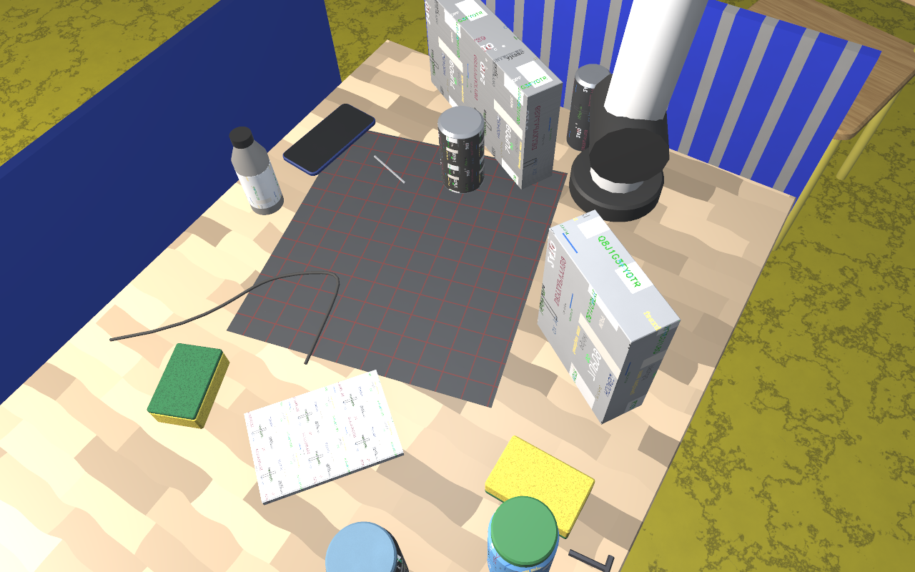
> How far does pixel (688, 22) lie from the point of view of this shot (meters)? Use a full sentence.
From where the picture was taken, pixel (688, 22) is about 0.762 m away.
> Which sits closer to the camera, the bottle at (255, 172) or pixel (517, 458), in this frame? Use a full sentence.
Of pixel (517, 458) and the bottle at (255, 172), the one nearer the lens is pixel (517, 458).
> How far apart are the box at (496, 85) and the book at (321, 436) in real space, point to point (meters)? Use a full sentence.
The straight-line distance between the box at (496, 85) and the book at (321, 436) is 0.533 m.
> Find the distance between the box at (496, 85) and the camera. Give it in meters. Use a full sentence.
From the lens, the box at (496, 85) is about 0.969 m away.
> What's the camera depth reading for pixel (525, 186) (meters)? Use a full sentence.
Looking through the camera, pixel (525, 186) is about 1.049 m away.
